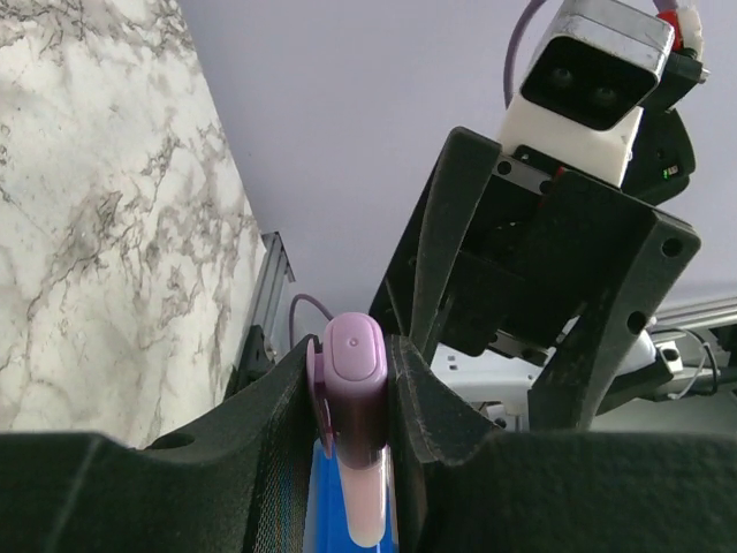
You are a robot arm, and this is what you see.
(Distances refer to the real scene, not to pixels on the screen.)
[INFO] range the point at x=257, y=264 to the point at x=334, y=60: 27.8 cm
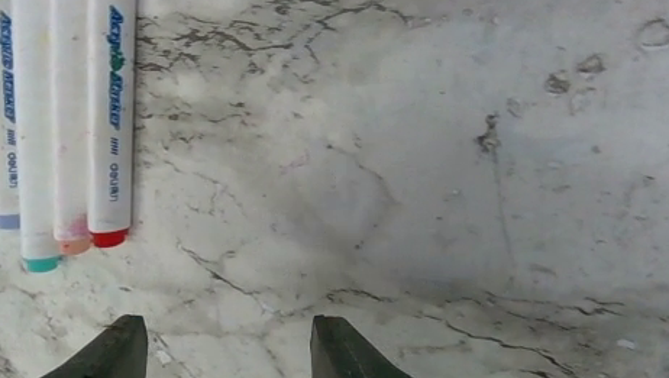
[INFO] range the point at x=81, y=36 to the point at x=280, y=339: 10.4 cm
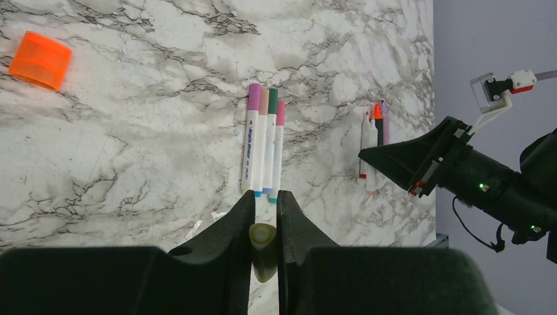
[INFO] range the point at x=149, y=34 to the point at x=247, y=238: 22.6 cm
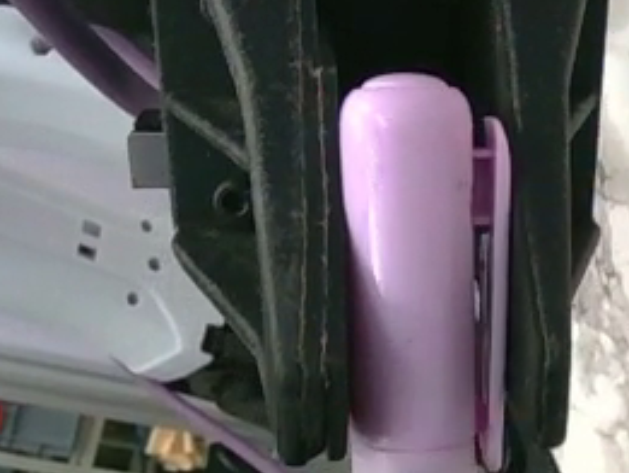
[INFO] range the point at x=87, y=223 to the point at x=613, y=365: 22.1 cm
